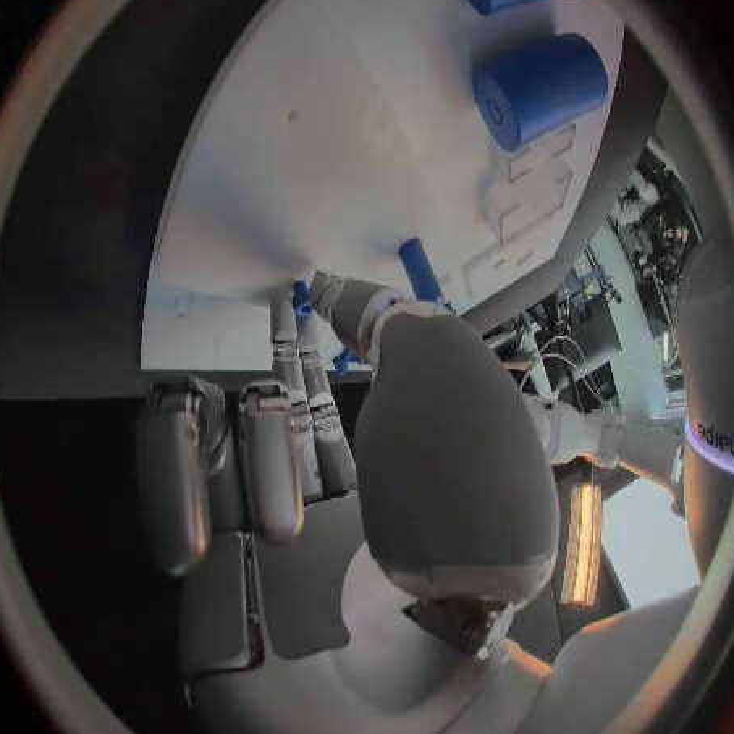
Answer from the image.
Q1. Guess how far the upright peg at pixel x=419, y=272 is from the lens.
A1. 0.122 m.

Q2. Is the spot at pixel x=244, y=277 farther from the camera than the spot at pixel x=243, y=189, or is it the other way around?
A2. The spot at pixel x=244, y=277.

Q3. How far is the spot at pixel x=329, y=233 from where the picture was taken?
A3. 0.114 m.

Q4. Check if the spot at pixel x=220, y=254 is closer to camera than the spot at pixel x=286, y=134. True or false?
A4. False.

